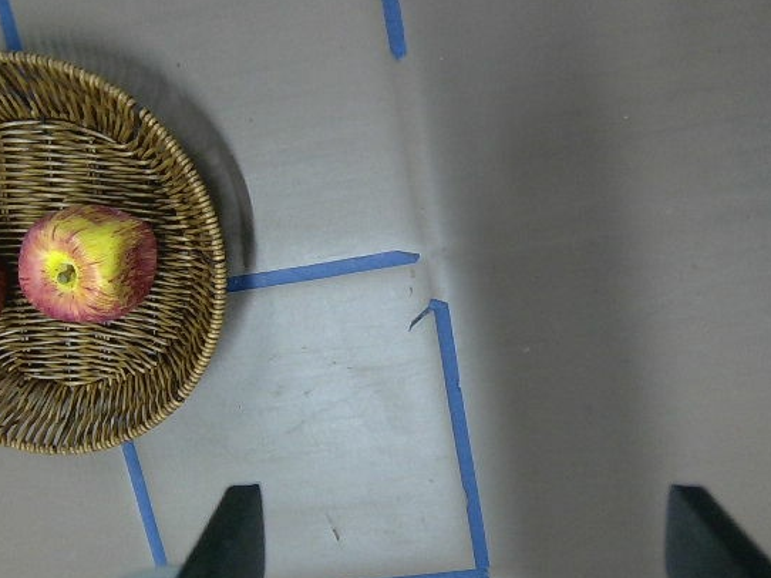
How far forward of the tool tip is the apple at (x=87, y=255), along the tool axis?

approximately 8.1 inches

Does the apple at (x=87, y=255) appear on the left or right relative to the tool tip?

left

